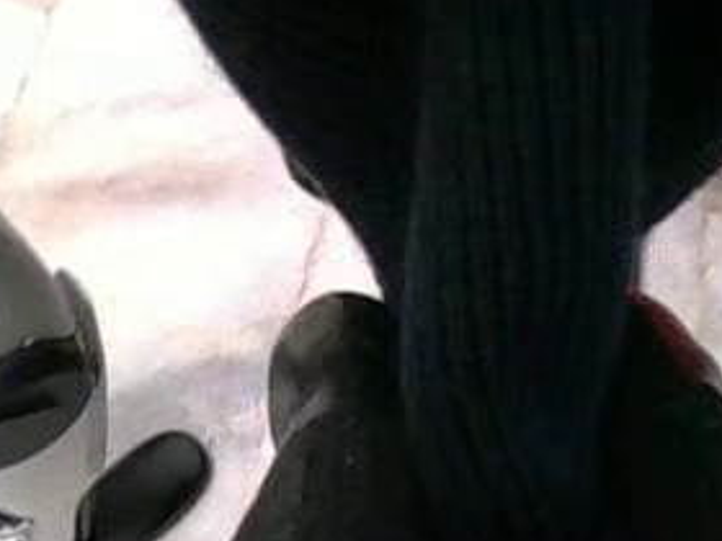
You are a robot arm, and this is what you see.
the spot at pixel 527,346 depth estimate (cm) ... 6.0
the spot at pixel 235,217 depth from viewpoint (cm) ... 86.2
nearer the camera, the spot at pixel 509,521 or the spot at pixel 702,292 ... spot at pixel 509,521
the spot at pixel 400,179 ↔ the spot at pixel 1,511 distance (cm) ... 51.7
